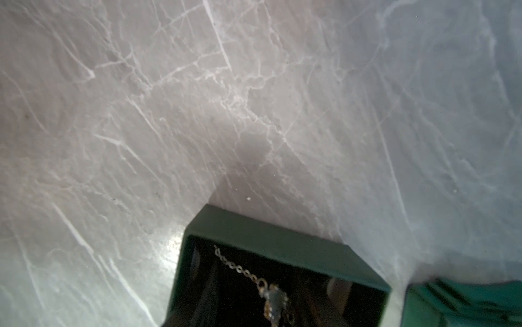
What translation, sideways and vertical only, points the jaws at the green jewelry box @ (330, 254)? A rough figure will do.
right by 3 cm, up by 1 cm
